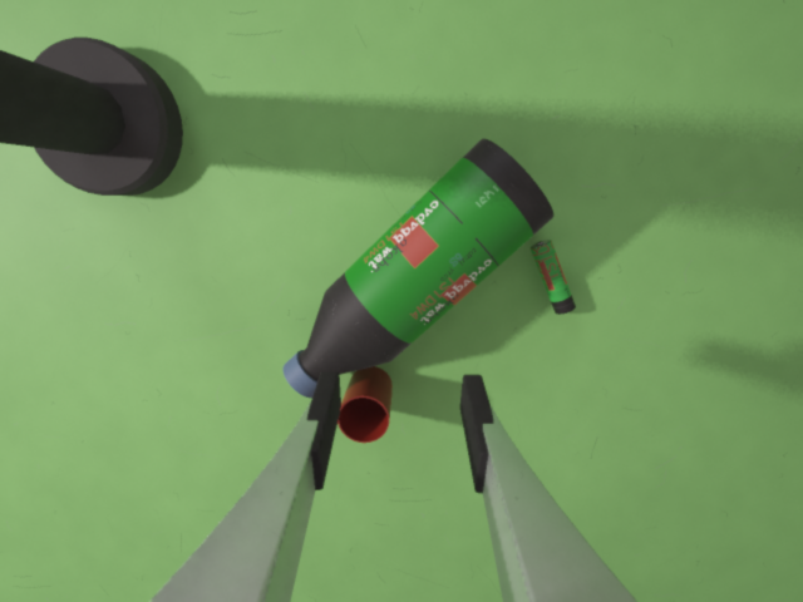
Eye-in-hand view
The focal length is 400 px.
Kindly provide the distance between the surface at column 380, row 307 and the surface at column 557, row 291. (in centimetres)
12.4 cm.
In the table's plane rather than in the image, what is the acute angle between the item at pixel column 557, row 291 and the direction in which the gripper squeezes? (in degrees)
64 degrees.
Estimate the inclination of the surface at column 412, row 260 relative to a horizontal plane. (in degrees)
20 degrees.
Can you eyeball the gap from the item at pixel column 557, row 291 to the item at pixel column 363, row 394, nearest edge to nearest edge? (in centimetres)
12.7 cm.
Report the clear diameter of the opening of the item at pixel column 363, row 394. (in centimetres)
3.1 cm.
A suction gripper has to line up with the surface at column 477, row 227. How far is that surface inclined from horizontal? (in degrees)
1 degree.
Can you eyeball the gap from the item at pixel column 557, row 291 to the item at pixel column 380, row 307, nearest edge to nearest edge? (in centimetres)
1.7 cm.
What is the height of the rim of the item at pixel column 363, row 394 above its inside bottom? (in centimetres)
4.1 cm.
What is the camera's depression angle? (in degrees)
76 degrees.
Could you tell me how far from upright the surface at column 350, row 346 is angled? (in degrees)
65 degrees.
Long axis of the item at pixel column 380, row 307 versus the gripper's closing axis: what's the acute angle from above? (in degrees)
45 degrees.
